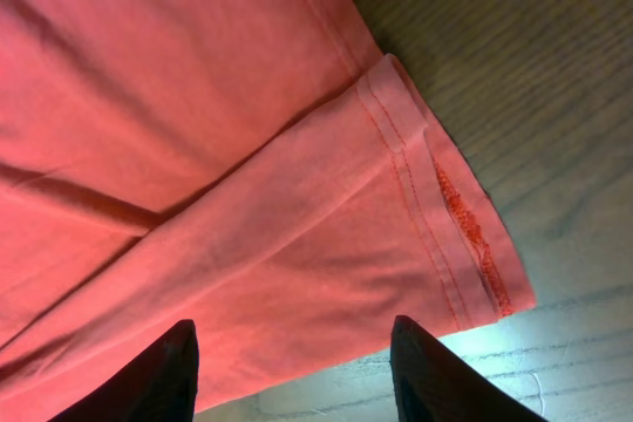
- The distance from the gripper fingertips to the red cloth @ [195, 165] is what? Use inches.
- 6.2 inches
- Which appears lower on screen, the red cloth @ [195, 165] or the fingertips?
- the fingertips
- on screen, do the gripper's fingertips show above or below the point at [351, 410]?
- above
